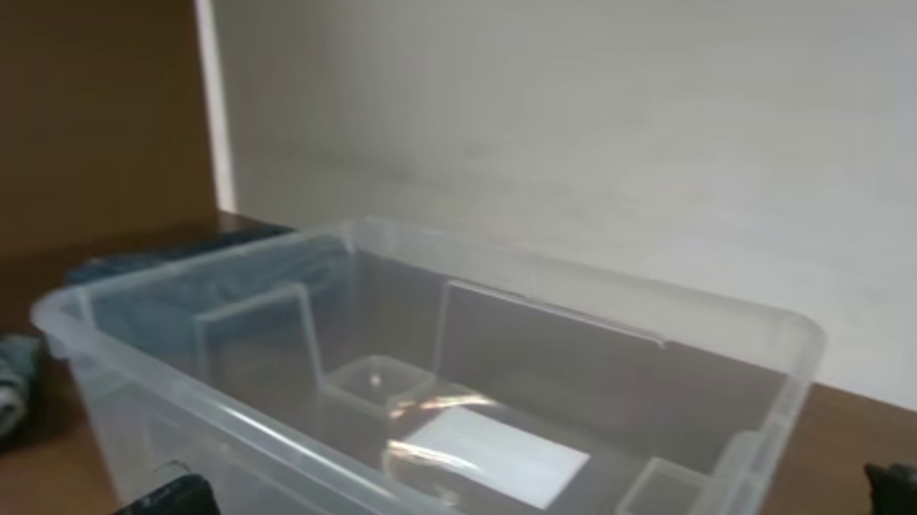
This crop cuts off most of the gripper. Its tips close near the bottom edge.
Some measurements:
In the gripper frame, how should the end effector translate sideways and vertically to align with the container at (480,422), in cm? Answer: 3.4 cm left, 24.0 cm down
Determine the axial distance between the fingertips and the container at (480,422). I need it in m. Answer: 0.334 m
